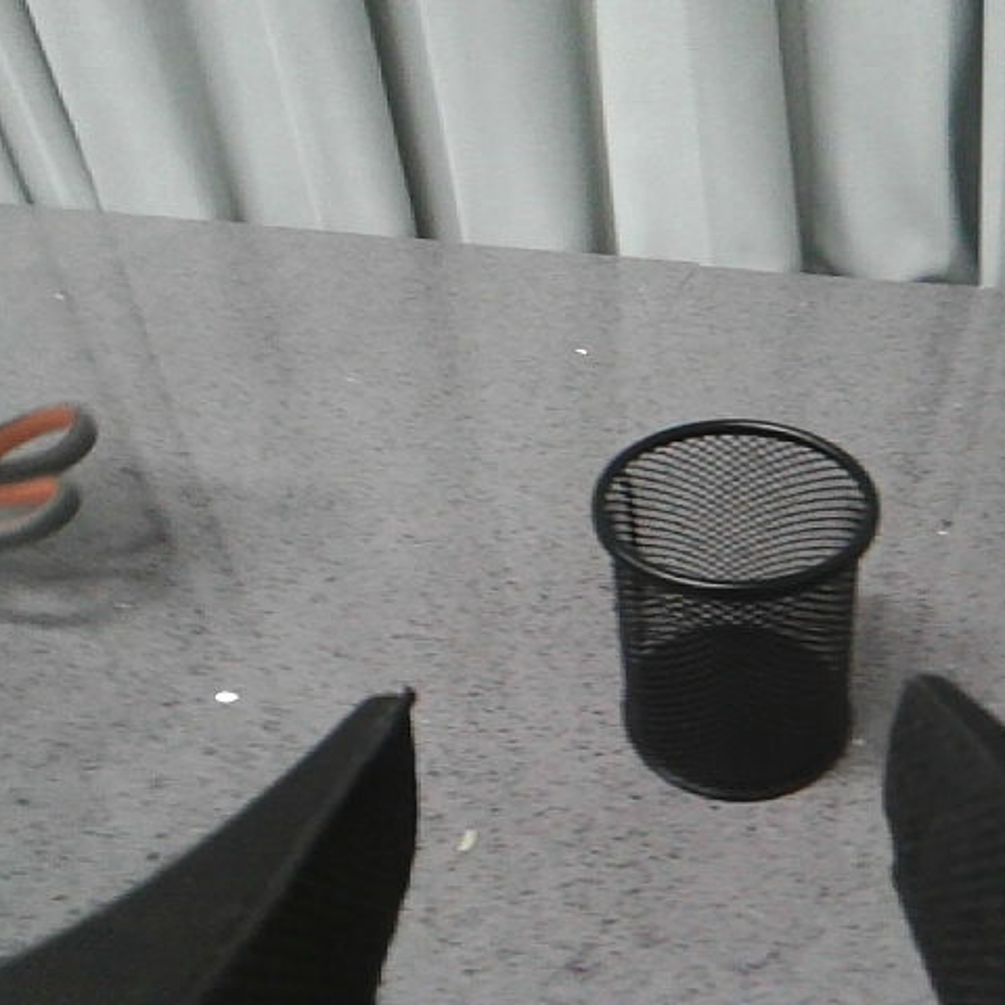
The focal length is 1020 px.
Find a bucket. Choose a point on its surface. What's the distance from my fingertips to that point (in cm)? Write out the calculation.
Where the fingertips would meet: at (663, 758), depth ≈ 11.7 cm
Bucket: at (738, 610), depth ≈ 29.7 cm
Ahead = object depth - fingertip depth = 29.7 - 11.7 = 18.0 cm
Right of the fingertips ≈ 2.3 cm
Down from the fingertips ≈ 0.6 cm
Distance = √(ahead² + right² + down²) = √(18.0² + 2.3² + 0.6²) = 18.2 cm
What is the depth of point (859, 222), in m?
0.703
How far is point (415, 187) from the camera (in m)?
0.754
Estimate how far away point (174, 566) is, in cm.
45.2
